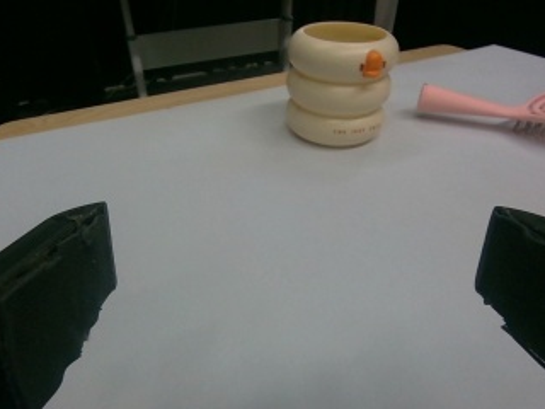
Query: At which pixel can you see the hairbrush, and how far away, in centimetres?
Result: x=535, y=111, 38.9 cm
Query: Camera distance of the point at x=544, y=125?
Result: I'd estimate 40.9 cm.
Query: Say the depth of the point at x=533, y=183.
Result: 33.3 cm, roughly.
Query: Can you measure the point at x=280, y=196 to the ringed holder @ x=343, y=82?
Result: ~11.8 cm
